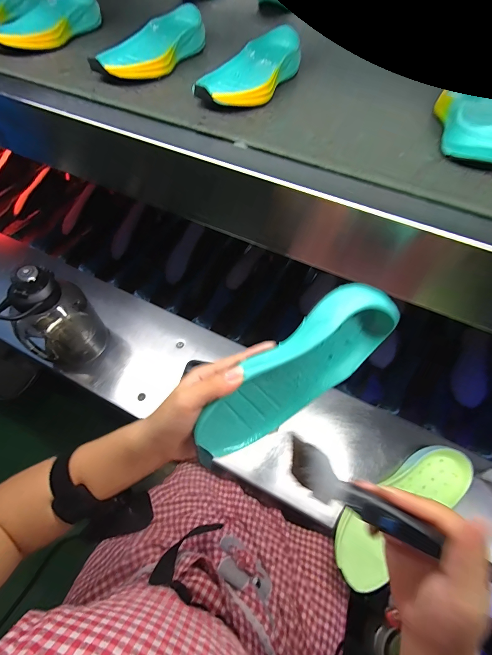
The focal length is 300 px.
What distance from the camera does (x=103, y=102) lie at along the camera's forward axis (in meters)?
0.407

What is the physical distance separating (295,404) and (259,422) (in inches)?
1.52

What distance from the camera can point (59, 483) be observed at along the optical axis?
0.276 m

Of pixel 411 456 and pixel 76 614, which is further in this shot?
pixel 411 456

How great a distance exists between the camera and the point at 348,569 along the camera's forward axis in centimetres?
45.3

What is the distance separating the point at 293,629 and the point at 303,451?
0.385 metres

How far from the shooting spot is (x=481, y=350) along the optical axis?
0.678 metres

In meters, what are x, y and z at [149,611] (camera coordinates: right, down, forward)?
(-0.080, 0.235, 0.249)

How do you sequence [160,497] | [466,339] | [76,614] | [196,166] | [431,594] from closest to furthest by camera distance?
1. [431,594]
2. [76,614]
3. [160,497]
4. [196,166]
5. [466,339]

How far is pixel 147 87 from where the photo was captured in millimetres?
435

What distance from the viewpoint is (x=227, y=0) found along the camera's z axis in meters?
0.689

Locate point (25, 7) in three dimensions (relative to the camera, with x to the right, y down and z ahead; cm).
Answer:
(-40.4, -58.8, 55.4)

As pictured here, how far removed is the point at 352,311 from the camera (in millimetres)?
256

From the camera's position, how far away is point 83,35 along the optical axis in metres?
0.536

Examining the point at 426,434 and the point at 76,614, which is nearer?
the point at 76,614

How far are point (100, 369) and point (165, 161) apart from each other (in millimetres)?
448

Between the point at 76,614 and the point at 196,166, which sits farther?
the point at 196,166

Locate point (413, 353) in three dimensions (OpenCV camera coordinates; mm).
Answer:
(439, 67, 791)

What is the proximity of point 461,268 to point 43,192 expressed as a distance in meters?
1.247

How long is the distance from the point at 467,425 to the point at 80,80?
3.195 feet

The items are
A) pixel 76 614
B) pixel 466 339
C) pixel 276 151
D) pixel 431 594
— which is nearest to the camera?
pixel 431 594

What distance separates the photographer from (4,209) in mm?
1034

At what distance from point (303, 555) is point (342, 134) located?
2.117 feet
